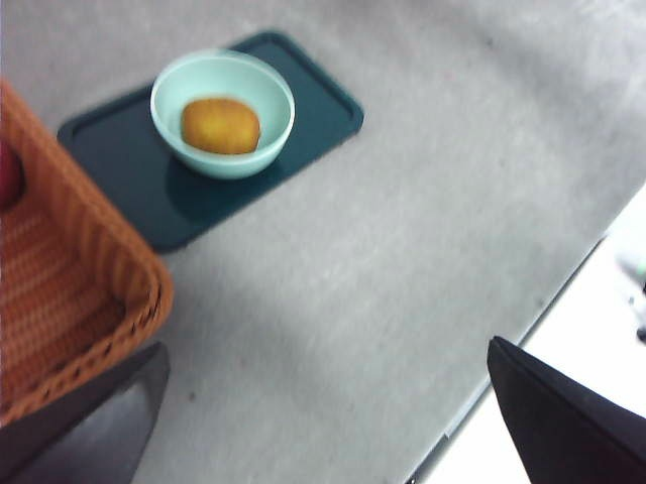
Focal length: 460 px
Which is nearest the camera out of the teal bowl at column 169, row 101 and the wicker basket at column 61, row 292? I'd say the wicker basket.
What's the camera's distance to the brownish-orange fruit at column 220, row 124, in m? The brownish-orange fruit at column 220, row 124 sits about 0.399 metres away.
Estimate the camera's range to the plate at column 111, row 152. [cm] About 41.9 centimetres from the camera.
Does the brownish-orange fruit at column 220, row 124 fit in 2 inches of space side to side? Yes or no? No
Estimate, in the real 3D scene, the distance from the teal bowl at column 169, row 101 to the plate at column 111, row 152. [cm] My estimate is 7.1 centimetres.
